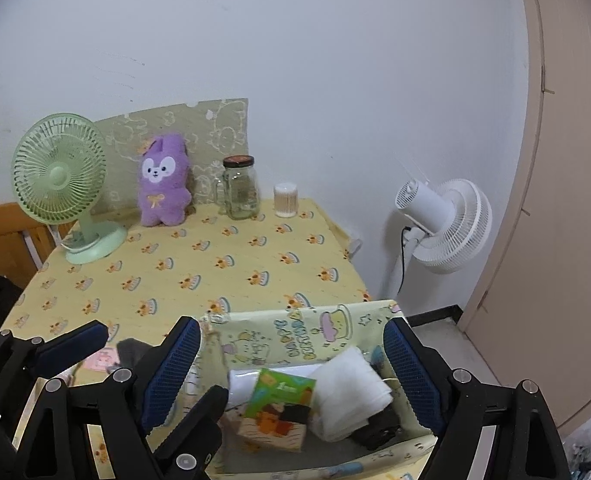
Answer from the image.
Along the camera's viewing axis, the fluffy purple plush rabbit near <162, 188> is 0.549 m out.
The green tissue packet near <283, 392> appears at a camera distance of 0.203 m.
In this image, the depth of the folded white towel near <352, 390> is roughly 0.200 m.
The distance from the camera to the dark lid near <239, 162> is 0.552 m.
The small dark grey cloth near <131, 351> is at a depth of 0.237 m.
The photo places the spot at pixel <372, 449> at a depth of 0.177 m.
